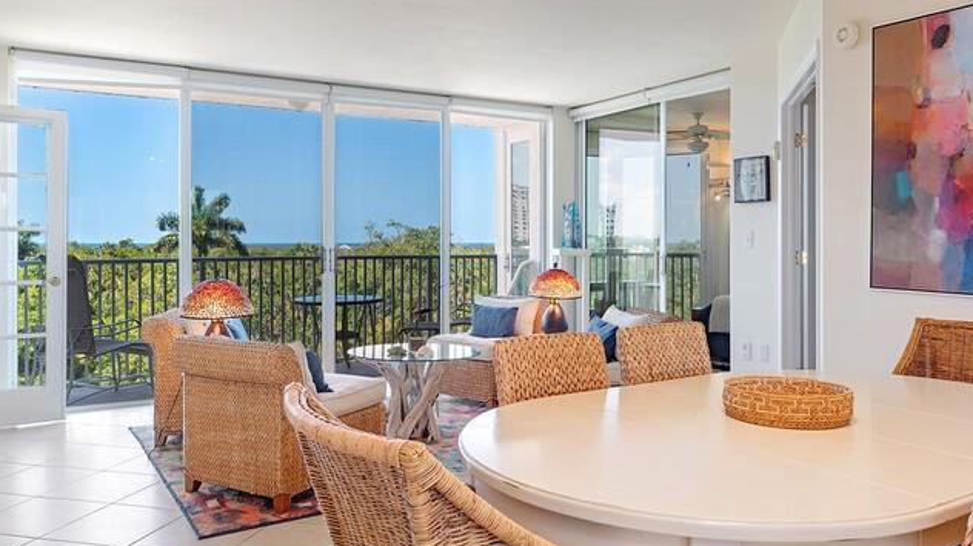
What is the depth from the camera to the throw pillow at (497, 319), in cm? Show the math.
Edge pixels: (470, 319), (516, 319)
Physical size across the view ≈ 33.2 cm
Size in pixels = 516 - 470 = 46 px
Focal length ≈ 820 px
Distance = focal length × physical size / size in pixels = 820 × 33.2 / 46 = 591.8 cm
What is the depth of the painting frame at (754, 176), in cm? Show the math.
Edge pixels: (751, 155), (751, 204)
Physical size across the view ≈ 32.6 cm
Size in pixels = 204 - 155 = 49 px
Distance = focal length × physical size / size in pixels = 820 × 32.6 / 49 = 545.6 cm
